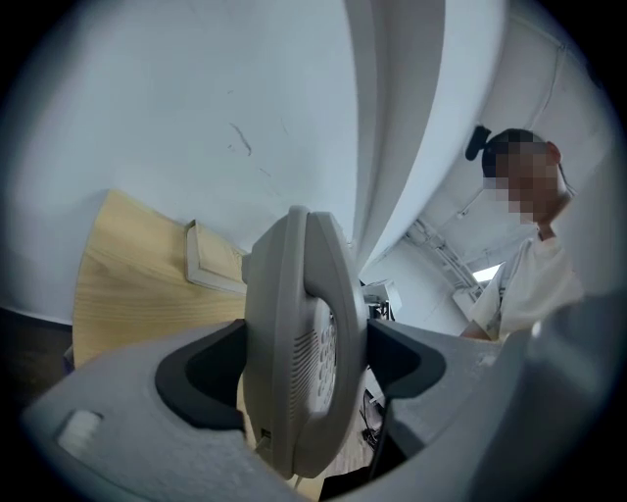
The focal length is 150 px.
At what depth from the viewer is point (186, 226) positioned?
307 mm

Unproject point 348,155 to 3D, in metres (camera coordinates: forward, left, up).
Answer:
(0.493, -0.133, 0.353)

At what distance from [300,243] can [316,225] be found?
0.049 feet

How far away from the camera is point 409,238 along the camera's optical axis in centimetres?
324.4

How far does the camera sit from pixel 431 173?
78.3 cm

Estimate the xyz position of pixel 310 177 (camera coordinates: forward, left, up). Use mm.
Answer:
(473, 9, 242)

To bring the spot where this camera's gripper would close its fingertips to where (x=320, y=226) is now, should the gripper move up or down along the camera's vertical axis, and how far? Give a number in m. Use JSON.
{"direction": "up", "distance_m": 0.066}

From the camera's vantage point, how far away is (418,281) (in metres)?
2.970

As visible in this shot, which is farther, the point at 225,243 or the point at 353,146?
the point at 353,146

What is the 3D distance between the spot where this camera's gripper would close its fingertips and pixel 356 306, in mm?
52

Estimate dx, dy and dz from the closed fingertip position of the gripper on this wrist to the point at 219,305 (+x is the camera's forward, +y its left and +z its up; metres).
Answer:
(0.165, 0.206, -0.067)

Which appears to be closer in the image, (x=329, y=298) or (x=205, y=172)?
(x=329, y=298)

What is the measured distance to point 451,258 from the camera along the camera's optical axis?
2389 mm

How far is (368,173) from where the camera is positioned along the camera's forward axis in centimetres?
66.4

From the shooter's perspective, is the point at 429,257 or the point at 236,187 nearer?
the point at 236,187

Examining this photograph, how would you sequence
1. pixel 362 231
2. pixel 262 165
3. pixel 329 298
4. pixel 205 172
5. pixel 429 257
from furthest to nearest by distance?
pixel 429 257 > pixel 362 231 > pixel 262 165 > pixel 205 172 > pixel 329 298

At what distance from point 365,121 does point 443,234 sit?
9.695 ft

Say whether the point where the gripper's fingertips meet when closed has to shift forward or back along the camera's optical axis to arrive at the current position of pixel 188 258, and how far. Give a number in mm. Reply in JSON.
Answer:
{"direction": "forward", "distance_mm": 138}

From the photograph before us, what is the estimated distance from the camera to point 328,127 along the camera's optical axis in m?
0.359

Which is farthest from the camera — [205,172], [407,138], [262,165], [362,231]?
[362,231]

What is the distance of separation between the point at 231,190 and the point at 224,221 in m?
0.096

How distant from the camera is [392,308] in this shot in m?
0.251

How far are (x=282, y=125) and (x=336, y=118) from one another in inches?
6.82

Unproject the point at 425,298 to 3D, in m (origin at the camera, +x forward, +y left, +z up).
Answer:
(2.830, -2.591, -1.134)

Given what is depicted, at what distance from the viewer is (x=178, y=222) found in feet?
0.958

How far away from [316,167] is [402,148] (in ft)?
1.236

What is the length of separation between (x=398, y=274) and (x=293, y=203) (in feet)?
11.145
